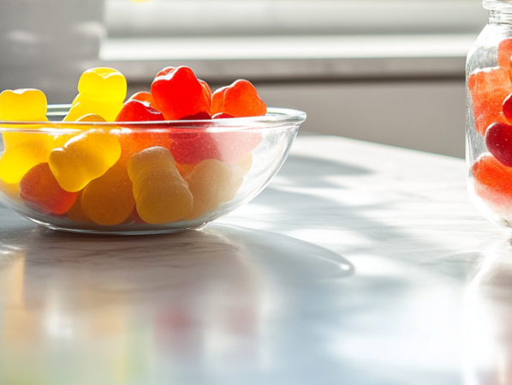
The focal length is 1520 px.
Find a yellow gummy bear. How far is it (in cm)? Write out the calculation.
Position in the image: (20, 135)
Edges: (17, 183), (25, 89)
Span in the image = √((25 − 17)² + (183 − 89)²) = 94 px
Physical span ≈ 3.1 cm
Distance = focal length × physical span / span in the image = 1520 × 3.1 / 94 = 50.1 cm
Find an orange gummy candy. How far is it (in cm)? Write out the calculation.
Position in the image: (489, 95)
Edges: (484, 134), (492, 67)
Span in the image = √((492 − 484)² + (134 − 67)²) = 67 px
Physical span ≈ 2.2 cm
Distance = focal length × physical span / span in the image = 1520 × 2.2 / 67 = 49.9 cm
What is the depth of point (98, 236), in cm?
50.3
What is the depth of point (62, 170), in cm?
48.3
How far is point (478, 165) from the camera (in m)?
0.501
